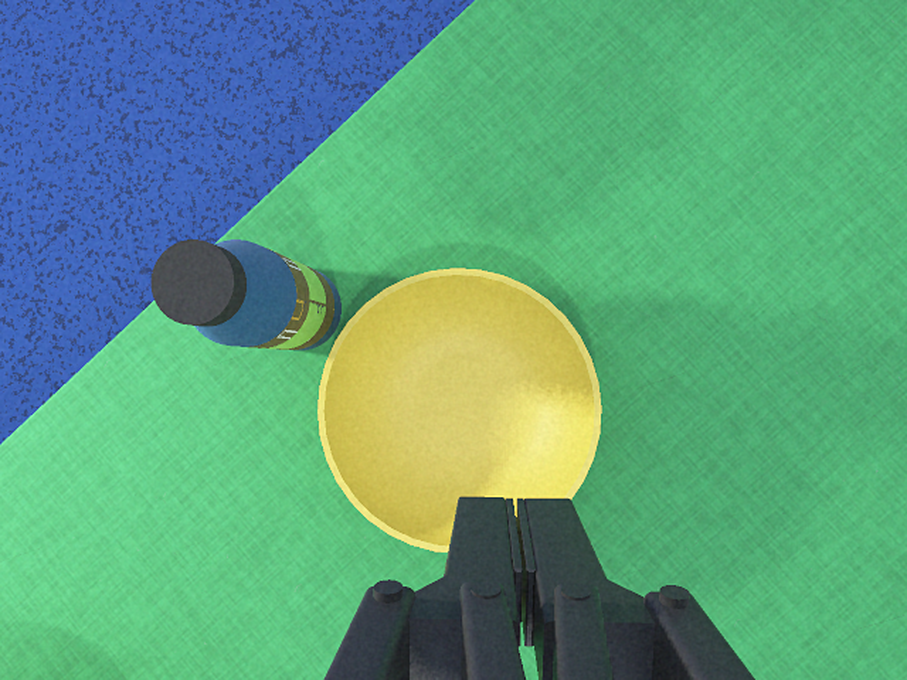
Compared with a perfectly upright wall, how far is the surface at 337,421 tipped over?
23°

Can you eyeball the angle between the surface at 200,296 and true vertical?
90°

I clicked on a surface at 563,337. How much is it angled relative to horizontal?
68°

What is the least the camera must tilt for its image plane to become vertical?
84°

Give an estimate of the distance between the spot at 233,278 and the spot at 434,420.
15.3 cm

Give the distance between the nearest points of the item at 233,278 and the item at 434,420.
1.2 cm

